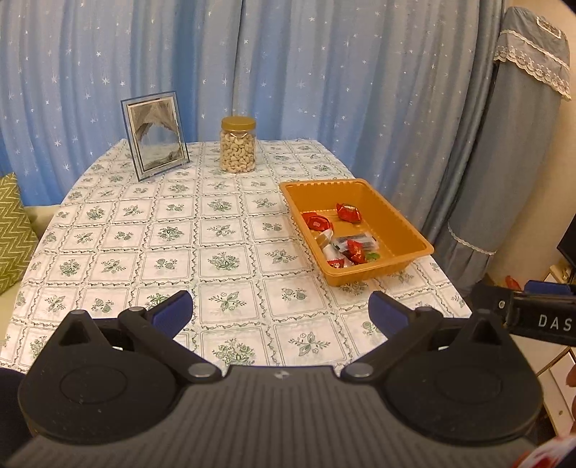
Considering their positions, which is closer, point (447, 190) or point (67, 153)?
point (67, 153)

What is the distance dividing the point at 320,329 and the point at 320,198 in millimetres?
311

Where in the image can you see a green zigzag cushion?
[11,230]

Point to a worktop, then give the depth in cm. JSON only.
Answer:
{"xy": [151, 230], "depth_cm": 49.3}

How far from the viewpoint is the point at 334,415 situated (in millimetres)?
45

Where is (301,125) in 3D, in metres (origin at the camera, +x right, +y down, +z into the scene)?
(0.080, -0.394, 0.985)

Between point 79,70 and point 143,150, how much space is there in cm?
53.0

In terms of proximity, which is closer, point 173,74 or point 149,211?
point 149,211

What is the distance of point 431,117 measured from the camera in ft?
3.715

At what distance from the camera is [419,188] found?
53.01 inches

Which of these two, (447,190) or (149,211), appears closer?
(149,211)

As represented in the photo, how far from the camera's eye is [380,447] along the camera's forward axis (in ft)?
0.115

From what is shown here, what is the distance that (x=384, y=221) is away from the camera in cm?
52.4

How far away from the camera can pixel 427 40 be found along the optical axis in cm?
85.0

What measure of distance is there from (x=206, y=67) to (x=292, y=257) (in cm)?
70.3

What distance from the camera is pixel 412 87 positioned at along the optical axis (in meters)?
0.995

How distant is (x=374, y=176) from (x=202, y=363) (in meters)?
1.217

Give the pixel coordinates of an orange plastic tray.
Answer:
(382, 272)

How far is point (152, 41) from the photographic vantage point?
0.679m

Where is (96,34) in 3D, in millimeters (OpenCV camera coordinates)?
(-642, -676, 580)
